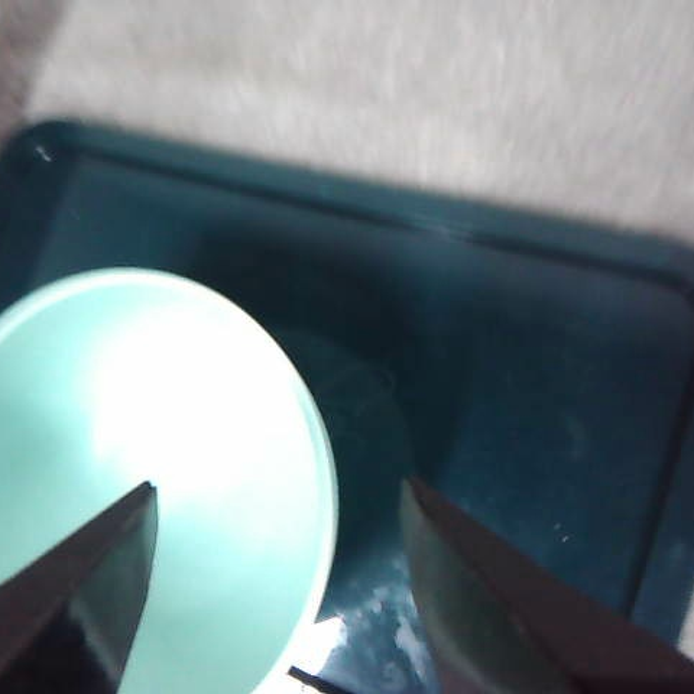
Question: What distance lies between the dark tray at (525, 363) and the tips of the gripper? No need to be exact.
Answer: 101 millimetres.

Question: so is the bowl at (122, 463) left of the tool tip or what
(Y/N)
Answer: Y.

Question: How far in front of the tool tip does the bowl at (122, 463) sit along the tool axis, ignoring sideways offset? No need to be exact.
Answer: 89 millimetres.

